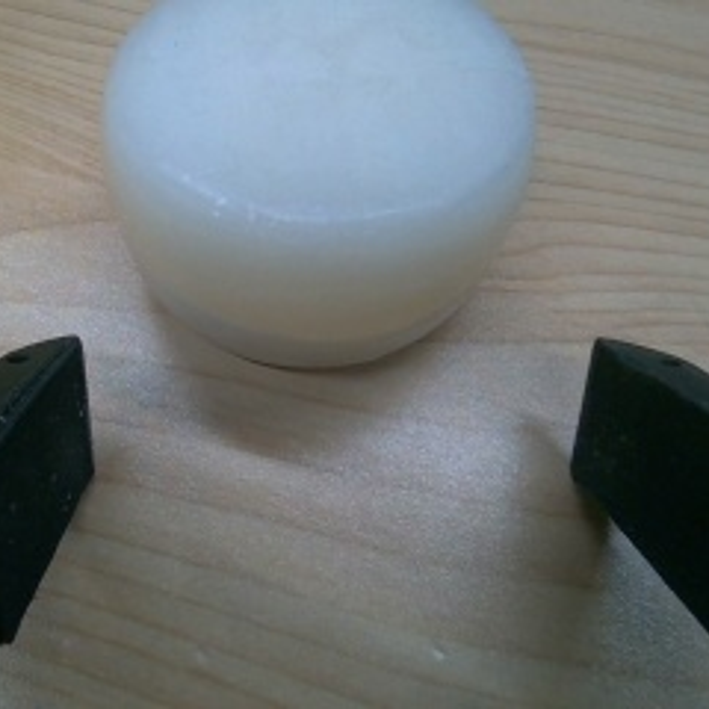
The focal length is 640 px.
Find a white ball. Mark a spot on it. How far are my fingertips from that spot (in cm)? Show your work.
Where the fingertips would meet: at (329, 403), depth ≈ 11.2 cm
White ball: at (317, 122), depth ≈ 8.5 cm
Forward = object depth - fingertip depth = 8.5 - 11.2 = -2.7 cm
Right of the fingertips ≈ -0.4 cm
Down from the fingertips ≈ -3.9 cm
Straight-line distance = sqrt(forward^2 + right^2 + down^2) = sqrt((-2.7)^2 + (-0.4)^2 + (-3.9)^2) = 4.8 cm
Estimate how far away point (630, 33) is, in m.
0.15
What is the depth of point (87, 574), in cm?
9.5
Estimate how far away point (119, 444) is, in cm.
10.4
